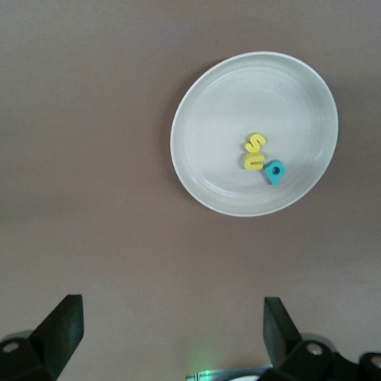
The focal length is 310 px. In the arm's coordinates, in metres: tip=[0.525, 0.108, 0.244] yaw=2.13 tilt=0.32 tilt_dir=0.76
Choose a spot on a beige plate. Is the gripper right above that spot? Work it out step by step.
Beige plate: at (218, 96)
Spot straight below the gripper: (172, 165)
Error right in the picture ≈ 0.055 m
Error up in the picture ≈ 0.076 m
Picture right, in the arm's axes = (cos(yaw), sin(yaw)) = (cos(2.13), sin(2.13)) = (-0.531, 0.848)
Picture up, in the arm's axes = (-sin(yaw), cos(yaw)) = (-0.848, -0.531)
Move = error right × picture right + error up × picture up = 0.055 × (-0.531, 0.848) + 0.076 × (-0.848, -0.531) = (-0.094, 0.006) m
New position = tip + move = (0.525, 0.108) + (-0.094, 0.006) = (0.431, 0.114) m
Length of the move = √((-0.094)² + 0.006²) = 0.094 m
Lined up (within 0.02 m)? 0.094 ≥ 0.02, so no
